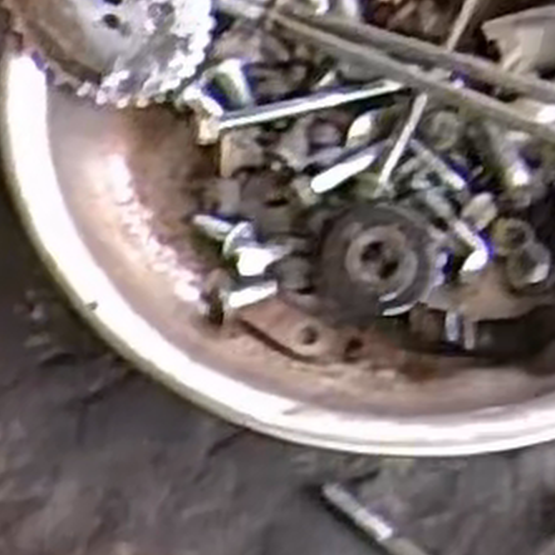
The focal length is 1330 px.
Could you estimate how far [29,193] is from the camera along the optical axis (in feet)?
1.102

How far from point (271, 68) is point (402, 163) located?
0.174ft

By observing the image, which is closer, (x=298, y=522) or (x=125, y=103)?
(x=298, y=522)

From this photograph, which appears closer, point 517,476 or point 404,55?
point 517,476

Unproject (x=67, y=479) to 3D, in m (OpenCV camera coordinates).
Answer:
(-0.053, 0.051, 0.339)

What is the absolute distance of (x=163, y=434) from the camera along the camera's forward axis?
1.122 ft

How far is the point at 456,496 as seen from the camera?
33.5 centimetres

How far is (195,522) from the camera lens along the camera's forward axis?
332 mm

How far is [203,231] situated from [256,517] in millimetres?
81

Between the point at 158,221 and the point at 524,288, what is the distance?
0.101m

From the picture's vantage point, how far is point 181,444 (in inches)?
13.41

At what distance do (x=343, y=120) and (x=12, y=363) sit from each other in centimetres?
11.4

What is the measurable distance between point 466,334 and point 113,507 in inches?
3.96

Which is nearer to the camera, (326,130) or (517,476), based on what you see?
(517,476)

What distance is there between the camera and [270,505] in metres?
0.333

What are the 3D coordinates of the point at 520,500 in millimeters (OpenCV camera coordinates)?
(61, 55, 334)

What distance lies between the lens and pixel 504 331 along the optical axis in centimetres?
34.9

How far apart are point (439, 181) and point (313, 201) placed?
3.5 cm

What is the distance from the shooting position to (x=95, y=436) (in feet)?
1.127

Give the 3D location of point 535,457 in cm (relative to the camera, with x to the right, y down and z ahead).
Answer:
(6.5, 4.5, 33.9)

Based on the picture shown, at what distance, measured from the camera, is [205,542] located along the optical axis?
0.331m
